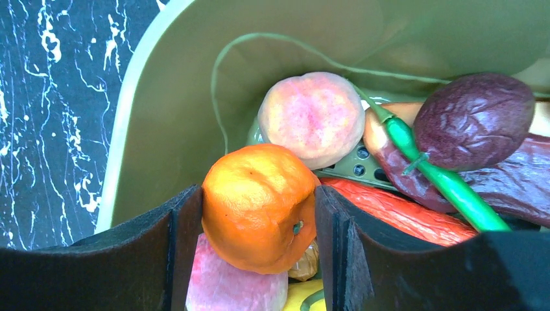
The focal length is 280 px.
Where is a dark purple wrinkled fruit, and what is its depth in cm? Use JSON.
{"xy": [476, 113], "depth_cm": 14.9}
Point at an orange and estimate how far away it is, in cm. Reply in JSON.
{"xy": [260, 183], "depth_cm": 13.4}
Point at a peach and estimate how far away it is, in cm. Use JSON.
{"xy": [312, 111], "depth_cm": 18.2}
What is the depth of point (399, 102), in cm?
23.0
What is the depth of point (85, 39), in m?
0.334
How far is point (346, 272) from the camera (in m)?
0.092
